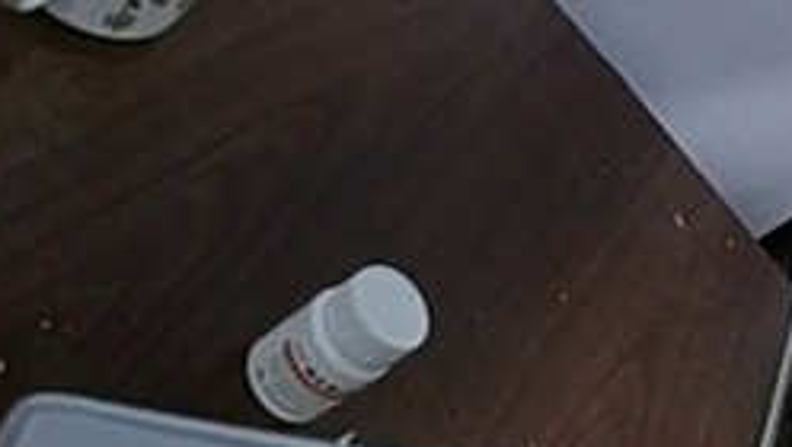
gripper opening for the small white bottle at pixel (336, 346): 3.0 cm.
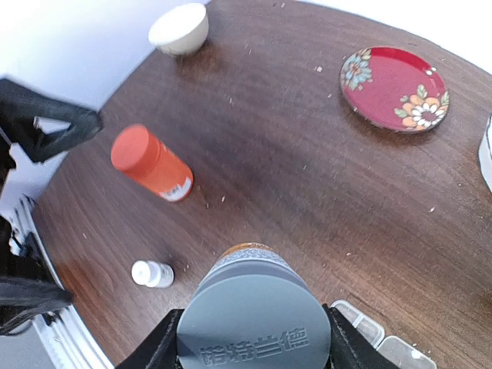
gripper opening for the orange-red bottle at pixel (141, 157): 4.9 cm.
